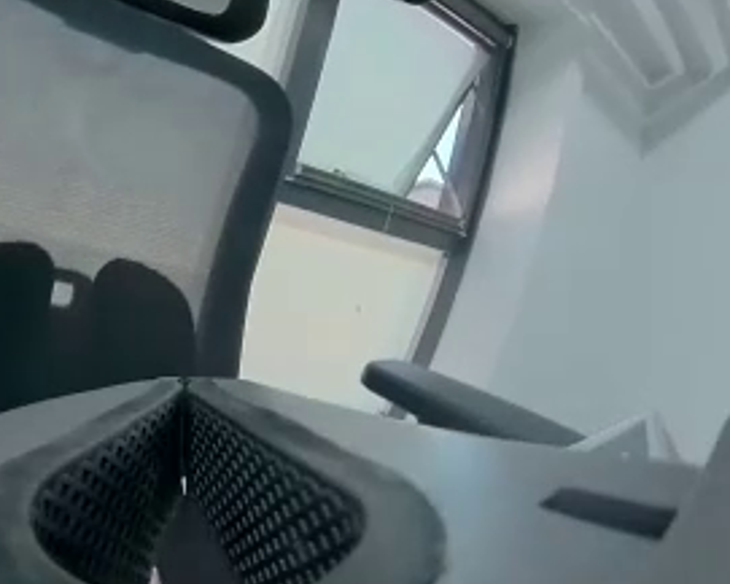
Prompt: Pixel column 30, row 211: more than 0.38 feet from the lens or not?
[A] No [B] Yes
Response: B

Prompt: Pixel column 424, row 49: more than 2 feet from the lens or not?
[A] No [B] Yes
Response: B

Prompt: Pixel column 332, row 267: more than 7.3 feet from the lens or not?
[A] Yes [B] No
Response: B

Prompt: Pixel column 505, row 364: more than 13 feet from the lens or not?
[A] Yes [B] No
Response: B

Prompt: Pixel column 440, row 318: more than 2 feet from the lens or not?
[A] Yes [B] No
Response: A

